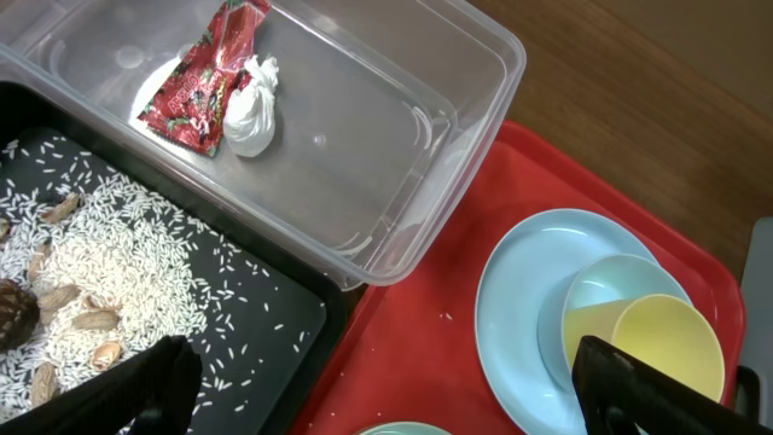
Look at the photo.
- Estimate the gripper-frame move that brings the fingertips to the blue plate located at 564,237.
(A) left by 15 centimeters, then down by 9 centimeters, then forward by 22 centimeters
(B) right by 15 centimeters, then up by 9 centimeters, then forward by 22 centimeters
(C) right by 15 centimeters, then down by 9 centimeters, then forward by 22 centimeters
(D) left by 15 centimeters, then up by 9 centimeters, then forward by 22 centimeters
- (C) right by 15 centimeters, then down by 9 centimeters, then forward by 22 centimeters
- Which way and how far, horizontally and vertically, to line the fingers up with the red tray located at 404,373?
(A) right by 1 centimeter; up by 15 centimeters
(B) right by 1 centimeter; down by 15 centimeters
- (B) right by 1 centimeter; down by 15 centimeters
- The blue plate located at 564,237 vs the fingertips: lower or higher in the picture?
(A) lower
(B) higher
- (B) higher
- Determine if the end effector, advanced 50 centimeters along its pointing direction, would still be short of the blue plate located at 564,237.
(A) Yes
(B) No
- (B) No
